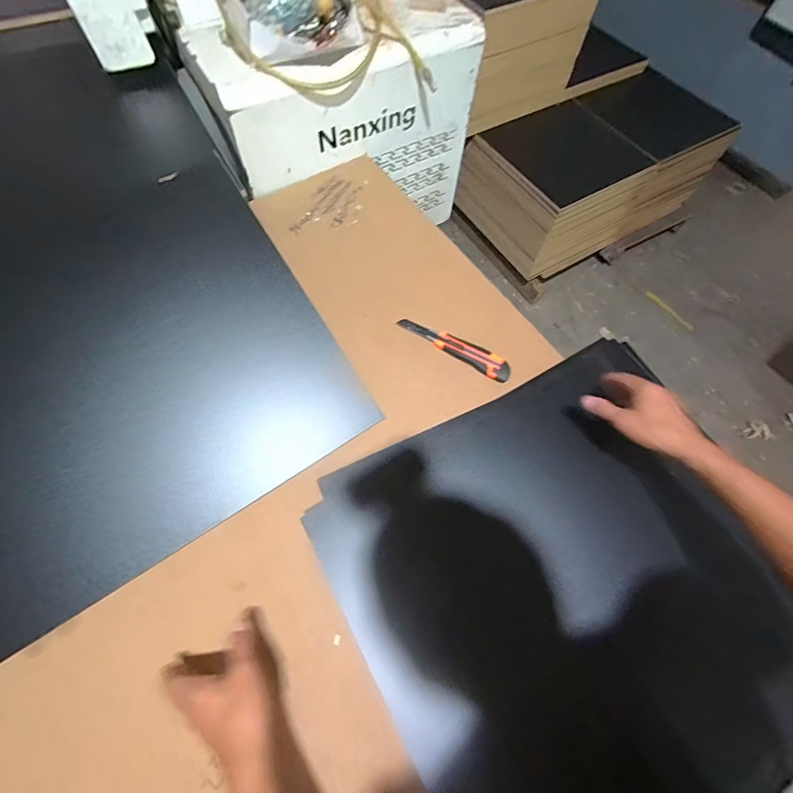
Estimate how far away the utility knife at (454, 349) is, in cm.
66.8
